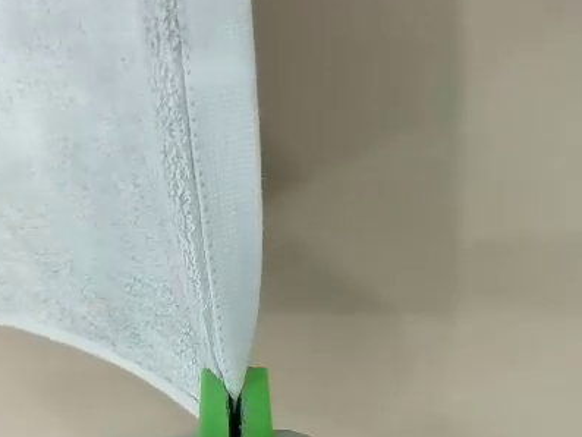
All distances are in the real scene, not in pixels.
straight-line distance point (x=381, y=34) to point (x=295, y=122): 5.0 centimeters.
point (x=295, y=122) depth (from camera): 21.2 centimeters.
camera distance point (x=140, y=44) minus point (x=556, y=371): -3.0 centimeters.
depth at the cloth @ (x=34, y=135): 21.6 centimeters.
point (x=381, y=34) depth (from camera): 20.0 centimeters.
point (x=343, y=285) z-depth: 22.9 centimeters.
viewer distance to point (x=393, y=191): 21.6 centimeters.
